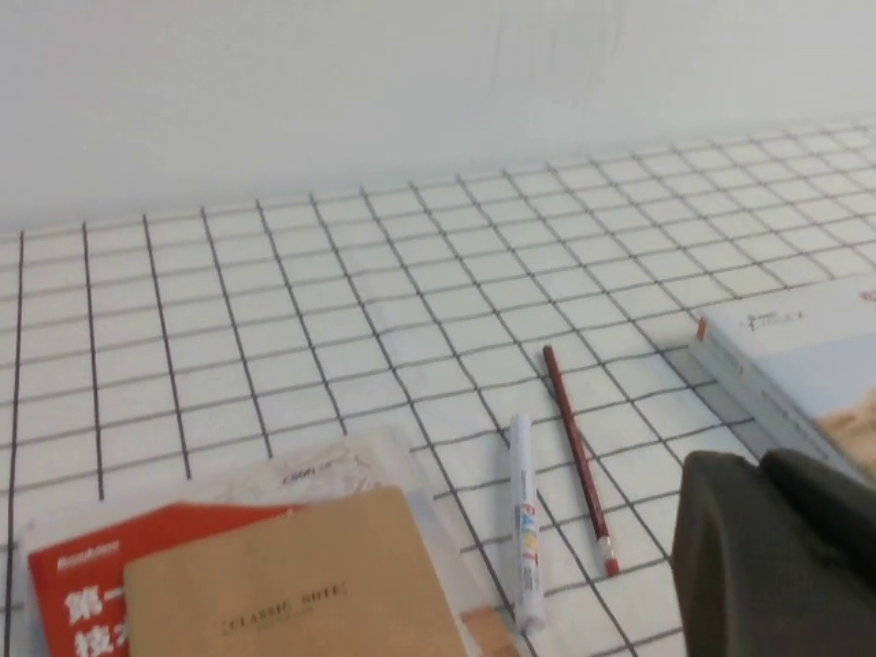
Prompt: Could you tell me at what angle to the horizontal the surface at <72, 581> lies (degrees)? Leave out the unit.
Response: 1

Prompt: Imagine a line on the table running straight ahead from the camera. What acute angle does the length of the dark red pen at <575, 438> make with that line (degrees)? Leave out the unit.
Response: 14

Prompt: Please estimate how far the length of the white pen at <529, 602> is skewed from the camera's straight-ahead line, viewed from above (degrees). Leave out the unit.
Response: 0

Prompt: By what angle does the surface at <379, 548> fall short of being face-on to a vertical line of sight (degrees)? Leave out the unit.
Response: 3

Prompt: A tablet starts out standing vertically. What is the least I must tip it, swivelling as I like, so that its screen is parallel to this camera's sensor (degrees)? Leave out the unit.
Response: 38

